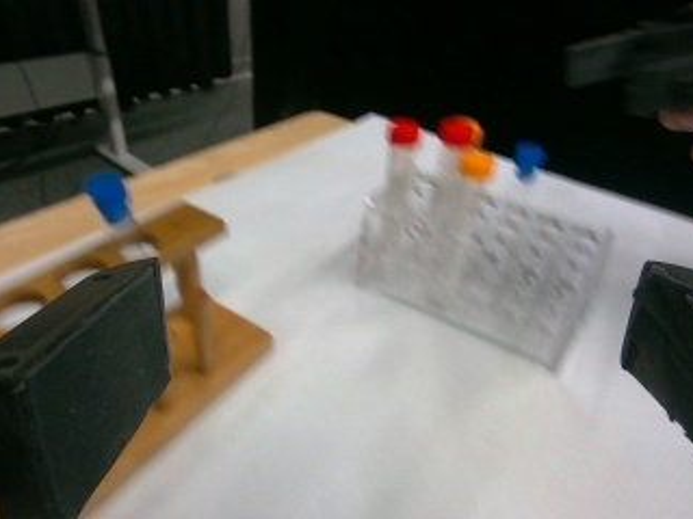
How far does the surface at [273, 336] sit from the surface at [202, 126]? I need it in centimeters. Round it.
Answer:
198 cm.
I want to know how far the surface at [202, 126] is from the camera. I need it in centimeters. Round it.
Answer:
209 cm.
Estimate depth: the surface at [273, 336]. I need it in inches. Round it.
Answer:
12 in.
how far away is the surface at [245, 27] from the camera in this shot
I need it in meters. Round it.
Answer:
2.58 m.
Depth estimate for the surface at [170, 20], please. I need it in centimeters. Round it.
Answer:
216 cm.
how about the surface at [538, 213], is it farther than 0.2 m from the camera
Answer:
Yep.
